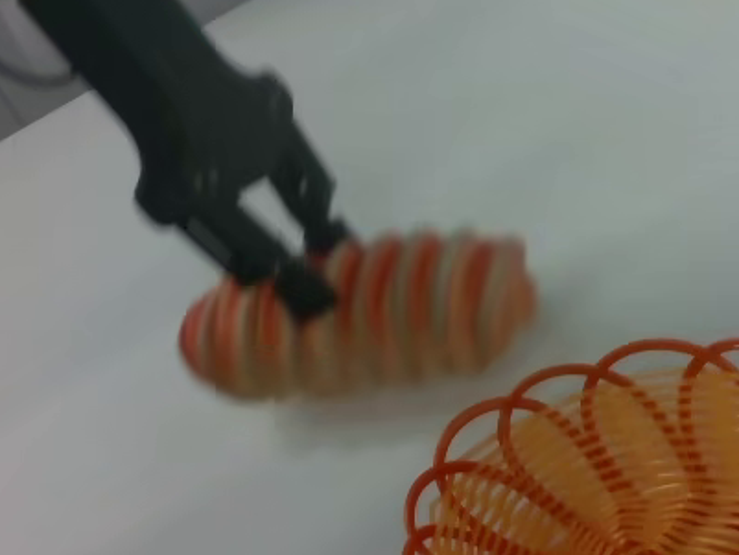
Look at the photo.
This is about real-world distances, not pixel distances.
How far from the point at 489,343 is the point at 544,63?
roughly 12.1in

Tell me by how much the point at 434,122 is farther from the camera than the point at 612,554.
roughly 13.0in

Please compute the straight-line distance between the point at 612,554 and the point @ 358,316.
roughly 6.4in

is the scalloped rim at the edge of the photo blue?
no, it's orange-red

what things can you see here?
a black gripper, a striped oblong object, a woven basket, a white surface

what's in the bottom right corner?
an orange woven basket

How much distance separates the camera from the point @ 358,316?
roughly 20.4in

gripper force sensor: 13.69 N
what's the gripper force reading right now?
13.69 N

